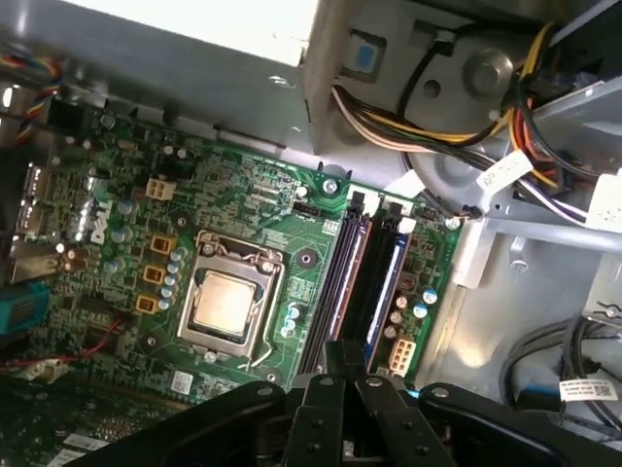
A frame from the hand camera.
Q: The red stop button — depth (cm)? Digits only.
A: Not in the image
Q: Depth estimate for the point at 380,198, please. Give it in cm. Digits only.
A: 21.3
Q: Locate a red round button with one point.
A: Red round button not found
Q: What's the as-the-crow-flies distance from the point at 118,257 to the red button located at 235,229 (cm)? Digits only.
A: No red button visible
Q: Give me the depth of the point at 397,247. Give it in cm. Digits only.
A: 19.7
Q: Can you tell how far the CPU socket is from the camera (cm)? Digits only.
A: 22.1
